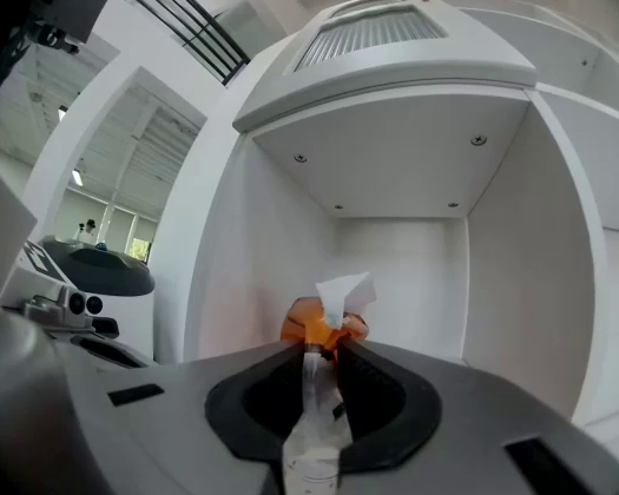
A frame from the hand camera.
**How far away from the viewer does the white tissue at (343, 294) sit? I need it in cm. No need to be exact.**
Approximately 10 cm

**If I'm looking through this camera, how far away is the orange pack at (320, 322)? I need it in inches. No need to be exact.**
Approximately 4 in

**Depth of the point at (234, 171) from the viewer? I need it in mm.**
Approximately 172 mm

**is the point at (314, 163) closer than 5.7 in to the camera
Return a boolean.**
False

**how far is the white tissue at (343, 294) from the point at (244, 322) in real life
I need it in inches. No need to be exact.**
Approximately 5 in

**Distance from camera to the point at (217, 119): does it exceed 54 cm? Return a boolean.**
True

